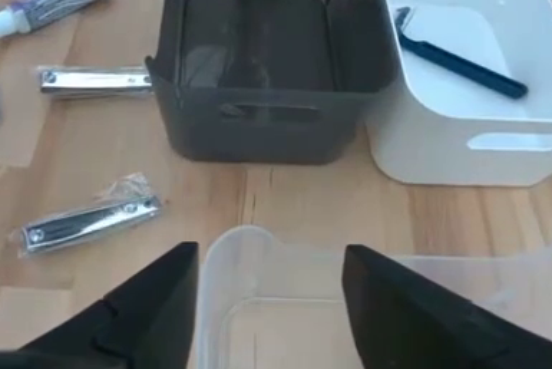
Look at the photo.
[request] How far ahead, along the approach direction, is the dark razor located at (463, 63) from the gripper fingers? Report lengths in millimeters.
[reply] 268 mm ahead.
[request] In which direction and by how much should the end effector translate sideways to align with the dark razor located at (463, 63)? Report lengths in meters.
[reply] For the dark razor located at (463, 63): 0.163 m right.
